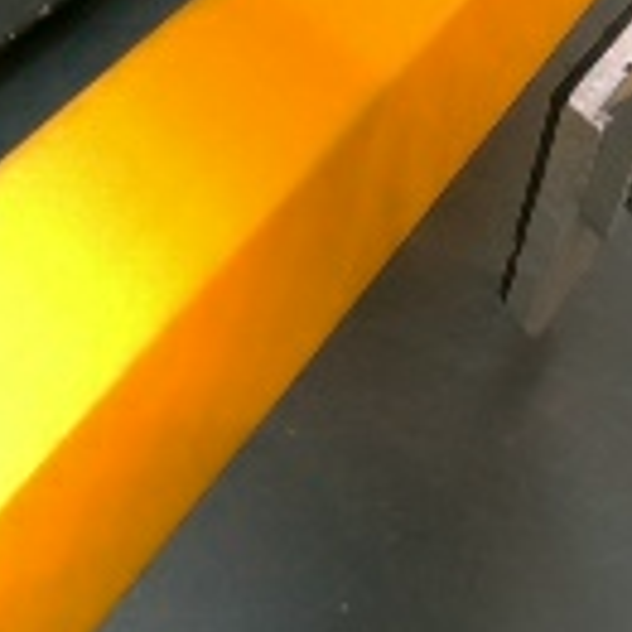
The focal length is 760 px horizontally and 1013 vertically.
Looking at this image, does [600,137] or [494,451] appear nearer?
[600,137]

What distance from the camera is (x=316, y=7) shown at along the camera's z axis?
13.0 centimetres

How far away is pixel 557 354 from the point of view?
141mm

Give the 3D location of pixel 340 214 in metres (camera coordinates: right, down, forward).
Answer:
(0.004, -0.013, 0.126)

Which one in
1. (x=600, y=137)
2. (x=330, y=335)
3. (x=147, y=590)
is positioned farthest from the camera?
(x=330, y=335)

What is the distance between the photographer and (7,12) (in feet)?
0.562

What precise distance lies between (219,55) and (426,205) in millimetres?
51

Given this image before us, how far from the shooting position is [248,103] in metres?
0.119

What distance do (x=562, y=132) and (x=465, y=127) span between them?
0.167ft

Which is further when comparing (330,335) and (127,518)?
(330,335)

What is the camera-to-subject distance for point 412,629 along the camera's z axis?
0.390ft

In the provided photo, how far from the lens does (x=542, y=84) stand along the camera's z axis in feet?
0.572

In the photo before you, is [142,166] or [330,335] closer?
[142,166]

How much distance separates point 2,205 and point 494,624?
8.8 centimetres

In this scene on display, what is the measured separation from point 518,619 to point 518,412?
2.8 cm

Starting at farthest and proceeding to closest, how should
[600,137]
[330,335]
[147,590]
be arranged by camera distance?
1. [330,335]
2. [147,590]
3. [600,137]

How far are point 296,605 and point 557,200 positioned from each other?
6.2 cm

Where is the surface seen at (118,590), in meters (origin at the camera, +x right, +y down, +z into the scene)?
(-0.031, 0.032, 0.120)

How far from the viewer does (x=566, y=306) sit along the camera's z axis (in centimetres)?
14.6

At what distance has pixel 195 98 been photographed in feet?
0.393

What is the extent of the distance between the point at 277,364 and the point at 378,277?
0.029m

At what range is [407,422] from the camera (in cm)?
13.5

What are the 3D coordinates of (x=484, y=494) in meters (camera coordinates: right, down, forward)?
(0.028, 0.022, 0.129)
